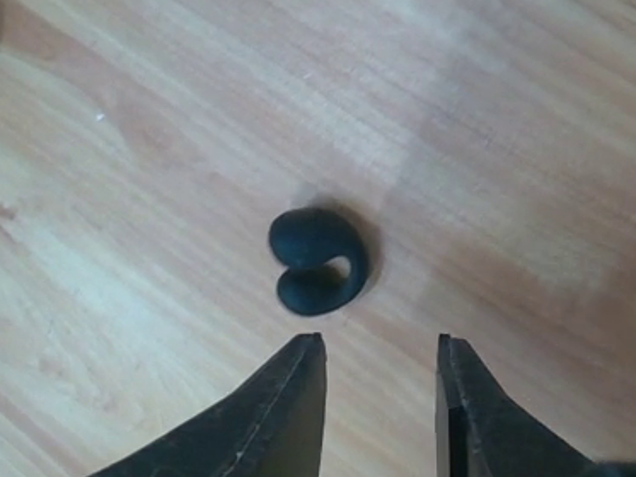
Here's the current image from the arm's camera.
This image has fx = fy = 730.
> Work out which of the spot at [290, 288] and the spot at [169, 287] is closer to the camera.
spot at [290, 288]
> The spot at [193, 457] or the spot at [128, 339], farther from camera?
spot at [128, 339]
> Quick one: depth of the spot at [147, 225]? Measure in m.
0.207
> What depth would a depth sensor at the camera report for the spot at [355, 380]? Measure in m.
0.186
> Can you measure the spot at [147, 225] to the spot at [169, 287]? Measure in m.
0.018
